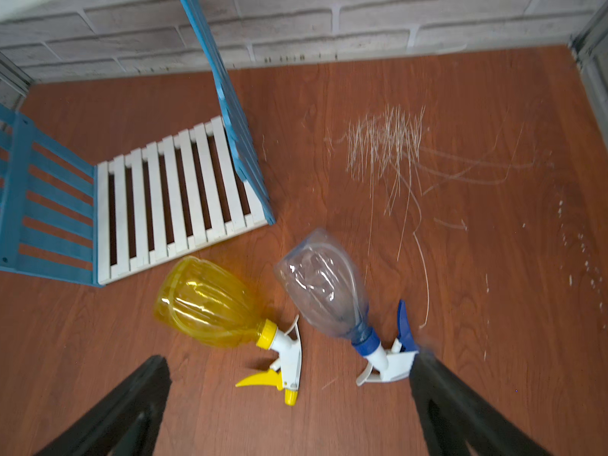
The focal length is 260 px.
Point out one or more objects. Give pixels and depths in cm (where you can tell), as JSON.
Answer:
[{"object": "clear container", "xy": [325, 285]}, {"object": "yellow container", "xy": [213, 304], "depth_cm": 30.1}]

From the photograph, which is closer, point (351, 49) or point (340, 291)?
point (340, 291)

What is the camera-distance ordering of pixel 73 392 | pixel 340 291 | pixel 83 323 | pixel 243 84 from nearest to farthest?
pixel 340 291 → pixel 73 392 → pixel 83 323 → pixel 243 84

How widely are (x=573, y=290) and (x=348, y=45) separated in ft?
1.619

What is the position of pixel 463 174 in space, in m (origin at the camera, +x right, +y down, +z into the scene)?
(0.244, -0.076, 0.405)

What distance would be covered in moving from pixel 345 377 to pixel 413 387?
26.1 cm

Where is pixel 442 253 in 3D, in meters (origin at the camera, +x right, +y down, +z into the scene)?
(0.193, 0.033, 0.370)

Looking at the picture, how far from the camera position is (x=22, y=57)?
0.547 m

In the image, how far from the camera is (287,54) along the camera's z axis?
1.671 feet

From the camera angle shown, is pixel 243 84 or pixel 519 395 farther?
pixel 243 84

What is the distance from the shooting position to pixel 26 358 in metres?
0.379

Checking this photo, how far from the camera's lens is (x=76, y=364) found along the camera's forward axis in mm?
368

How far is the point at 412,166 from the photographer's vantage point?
419 mm

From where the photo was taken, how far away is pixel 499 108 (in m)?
0.441

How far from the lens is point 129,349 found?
0.367 m

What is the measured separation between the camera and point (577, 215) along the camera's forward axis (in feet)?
1.208

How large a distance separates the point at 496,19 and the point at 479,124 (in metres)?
0.172

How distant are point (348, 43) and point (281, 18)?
0.130 m
